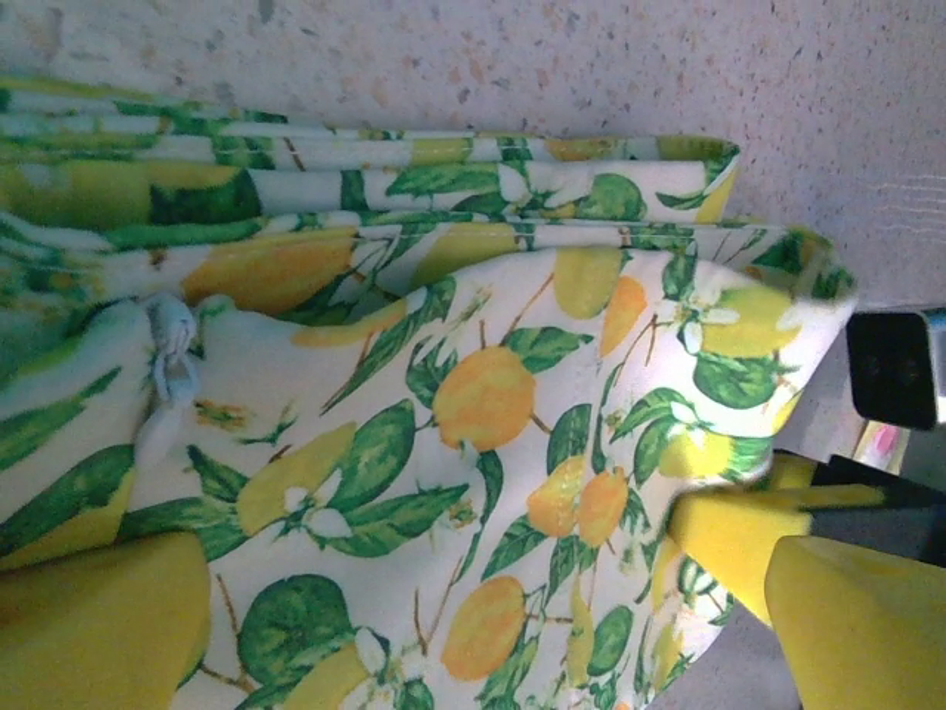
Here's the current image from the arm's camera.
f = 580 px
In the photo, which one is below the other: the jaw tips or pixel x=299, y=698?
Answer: pixel x=299, y=698
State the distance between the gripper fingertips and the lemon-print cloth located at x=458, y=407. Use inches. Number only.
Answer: 1.3
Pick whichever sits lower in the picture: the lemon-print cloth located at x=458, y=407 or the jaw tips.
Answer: the jaw tips
